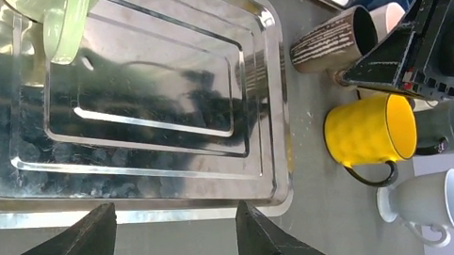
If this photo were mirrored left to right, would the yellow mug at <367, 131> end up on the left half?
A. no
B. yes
B
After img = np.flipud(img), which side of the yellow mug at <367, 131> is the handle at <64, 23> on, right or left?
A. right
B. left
B
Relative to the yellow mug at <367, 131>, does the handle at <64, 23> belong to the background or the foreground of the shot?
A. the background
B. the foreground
B
